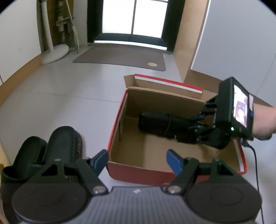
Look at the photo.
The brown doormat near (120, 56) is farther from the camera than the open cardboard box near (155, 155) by 40.2 cm.
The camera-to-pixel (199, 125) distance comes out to 31.1 cm.
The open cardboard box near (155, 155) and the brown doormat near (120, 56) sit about 64.2 cm from each other.
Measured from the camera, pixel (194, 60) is 46.6 cm away.
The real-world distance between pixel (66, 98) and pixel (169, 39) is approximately 83.0 cm.
